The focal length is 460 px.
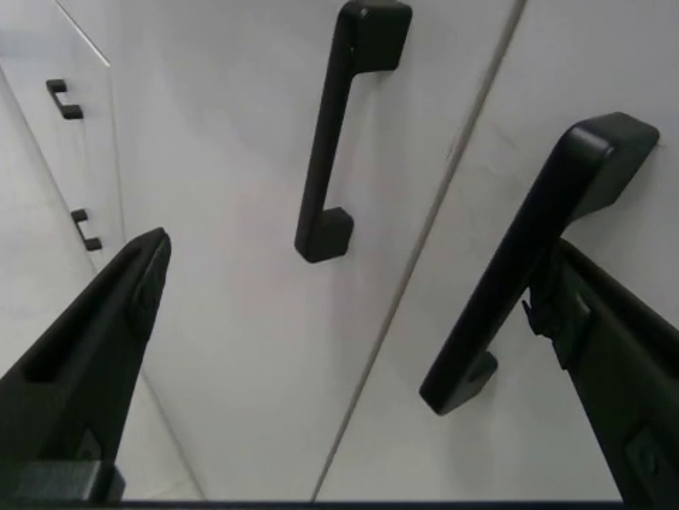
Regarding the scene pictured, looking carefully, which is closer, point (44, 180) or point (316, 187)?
point (316, 187)

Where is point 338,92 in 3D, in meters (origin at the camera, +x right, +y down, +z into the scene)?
(-0.001, -0.052, 0.147)

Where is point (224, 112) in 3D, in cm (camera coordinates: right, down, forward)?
(-6.7, -8.2, 26.1)

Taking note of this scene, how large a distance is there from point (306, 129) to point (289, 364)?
5.72 inches

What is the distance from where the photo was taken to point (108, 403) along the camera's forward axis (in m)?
0.082

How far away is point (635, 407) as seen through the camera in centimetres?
8.0

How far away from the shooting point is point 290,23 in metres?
0.193

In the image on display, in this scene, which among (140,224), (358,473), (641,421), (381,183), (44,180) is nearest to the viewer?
(641,421)

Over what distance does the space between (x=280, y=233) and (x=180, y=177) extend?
0.475 feet

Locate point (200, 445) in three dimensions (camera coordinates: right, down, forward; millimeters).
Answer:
(-163, 222, 528)

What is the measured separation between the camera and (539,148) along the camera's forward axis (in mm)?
118

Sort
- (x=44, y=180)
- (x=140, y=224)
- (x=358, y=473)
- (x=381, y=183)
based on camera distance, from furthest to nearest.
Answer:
1. (x=44, y=180)
2. (x=140, y=224)
3. (x=358, y=473)
4. (x=381, y=183)

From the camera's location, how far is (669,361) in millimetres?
81

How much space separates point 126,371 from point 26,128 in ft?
4.694

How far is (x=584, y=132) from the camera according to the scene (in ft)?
0.304

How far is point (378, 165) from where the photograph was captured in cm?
16.8

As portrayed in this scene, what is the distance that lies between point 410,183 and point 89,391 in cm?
11.5

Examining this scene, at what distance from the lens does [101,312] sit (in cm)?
8.4

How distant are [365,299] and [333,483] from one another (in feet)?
0.450

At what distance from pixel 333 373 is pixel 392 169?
0.392 feet

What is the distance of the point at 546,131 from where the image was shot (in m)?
0.115

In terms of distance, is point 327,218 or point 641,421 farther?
point 327,218

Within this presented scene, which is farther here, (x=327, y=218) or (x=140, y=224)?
(x=140, y=224)
